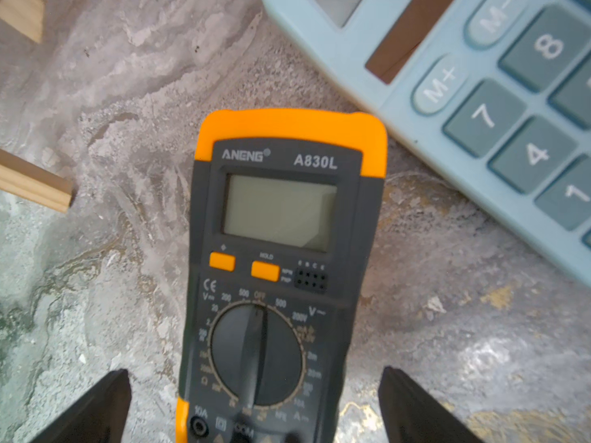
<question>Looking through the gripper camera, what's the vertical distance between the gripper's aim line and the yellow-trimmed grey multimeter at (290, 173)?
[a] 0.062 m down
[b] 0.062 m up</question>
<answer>b</answer>
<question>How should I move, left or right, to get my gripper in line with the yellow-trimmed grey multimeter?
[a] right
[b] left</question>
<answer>a</answer>
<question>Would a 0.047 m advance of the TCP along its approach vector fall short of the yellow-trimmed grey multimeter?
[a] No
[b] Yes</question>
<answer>a</answer>
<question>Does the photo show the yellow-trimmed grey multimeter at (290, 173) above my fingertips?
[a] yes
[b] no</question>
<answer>a</answer>
